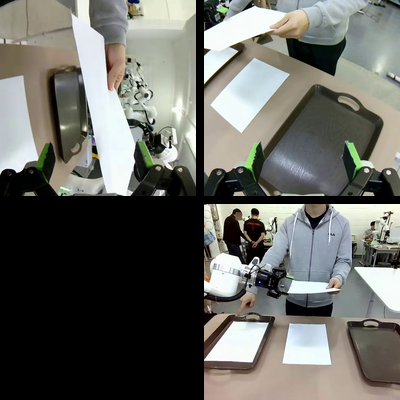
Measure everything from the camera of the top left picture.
[request] Give me the range from the camera to point [167, 51].
[reply] about 4.79 meters
[request] Give me the range from the camera to point [185, 27].
[reply] about 3.25 meters
[request] Give me the range from the camera to point [152, 80].
[reply] about 5.17 meters
[request] Give me the range from the camera to point [141, 173].
[reply] about 0.11 meters
[request] Give me the range from the camera to point [102, 186].
[reply] about 0.79 meters
[request] Give me the range from the camera to point [70, 113].
[reply] about 0.66 meters
[request] For this image, determine the depth of point [148, 31].
[reply] about 3.88 meters
